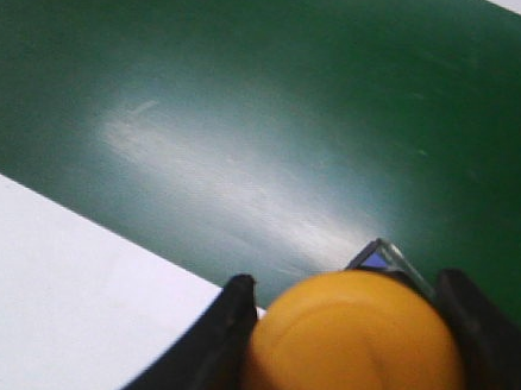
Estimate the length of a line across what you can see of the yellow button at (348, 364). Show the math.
True size: about 3.4 cm
Opposite edges: (245, 364), (460, 364)
Size in the image = 460 - 245 = 215 px
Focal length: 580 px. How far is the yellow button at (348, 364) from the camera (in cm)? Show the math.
Distance = focal length * true size / size in the image = 580 * 3.4 / 215 = 9.2 cm
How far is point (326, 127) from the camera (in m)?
0.23
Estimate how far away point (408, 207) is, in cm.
22.1
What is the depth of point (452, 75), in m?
0.23
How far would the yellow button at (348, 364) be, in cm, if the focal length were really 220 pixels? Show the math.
Distance = focal length * true size / size in the image = 220 * 3.4 / 215 = 3.5 cm
